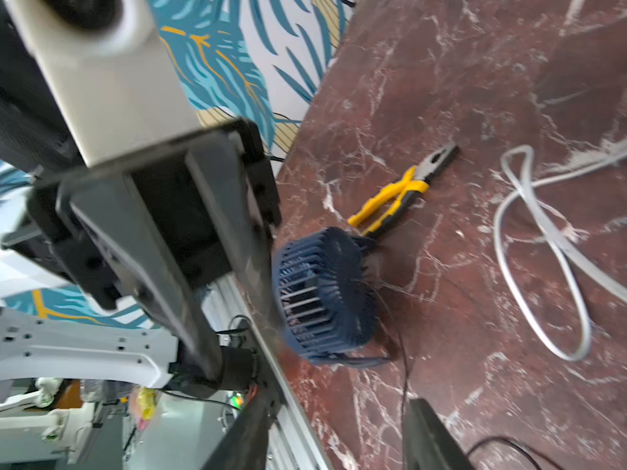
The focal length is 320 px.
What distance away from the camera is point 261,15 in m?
0.656

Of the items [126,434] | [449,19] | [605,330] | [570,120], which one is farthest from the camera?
[126,434]

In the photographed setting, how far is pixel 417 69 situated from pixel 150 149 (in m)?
0.442

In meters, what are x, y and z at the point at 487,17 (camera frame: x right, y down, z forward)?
(0.224, -0.261, 0.394)

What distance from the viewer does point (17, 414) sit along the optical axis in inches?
44.25

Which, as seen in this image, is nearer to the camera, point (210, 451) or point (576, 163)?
point (576, 163)

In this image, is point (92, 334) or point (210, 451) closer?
point (92, 334)

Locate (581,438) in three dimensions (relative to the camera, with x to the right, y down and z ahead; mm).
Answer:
(195, 138, 221)

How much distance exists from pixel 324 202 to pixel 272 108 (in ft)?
0.985

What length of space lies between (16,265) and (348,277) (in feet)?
0.900

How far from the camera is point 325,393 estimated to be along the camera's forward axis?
0.427 m

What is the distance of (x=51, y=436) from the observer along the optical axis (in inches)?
45.35

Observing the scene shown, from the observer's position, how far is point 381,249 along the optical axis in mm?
423

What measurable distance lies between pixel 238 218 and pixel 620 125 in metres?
0.327

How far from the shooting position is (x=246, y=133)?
0.168m

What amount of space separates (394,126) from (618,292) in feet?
1.093

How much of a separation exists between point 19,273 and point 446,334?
0.369m

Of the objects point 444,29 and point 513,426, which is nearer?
point 513,426

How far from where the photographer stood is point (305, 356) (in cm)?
34.4

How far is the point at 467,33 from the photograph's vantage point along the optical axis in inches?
16.26

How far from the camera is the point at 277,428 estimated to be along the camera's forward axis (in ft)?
1.569

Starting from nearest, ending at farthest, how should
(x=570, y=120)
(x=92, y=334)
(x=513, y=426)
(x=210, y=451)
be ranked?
(x=513, y=426) < (x=570, y=120) < (x=92, y=334) < (x=210, y=451)

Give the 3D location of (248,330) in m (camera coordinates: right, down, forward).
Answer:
(-0.118, 0.165, 0.604)
